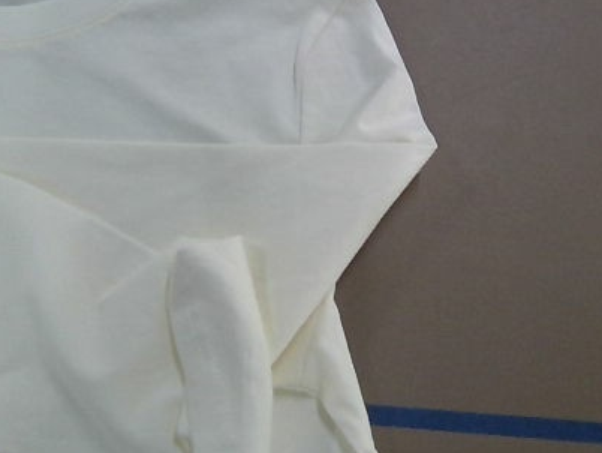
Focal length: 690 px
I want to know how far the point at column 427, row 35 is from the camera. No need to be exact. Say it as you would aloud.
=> three hundred ninety-one millimetres
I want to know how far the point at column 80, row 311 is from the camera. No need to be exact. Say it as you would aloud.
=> three hundred sixty-three millimetres
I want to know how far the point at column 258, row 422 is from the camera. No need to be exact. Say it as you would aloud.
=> three hundred thirty-one millimetres
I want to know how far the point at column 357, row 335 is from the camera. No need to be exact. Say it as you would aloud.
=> three hundred sixty millimetres
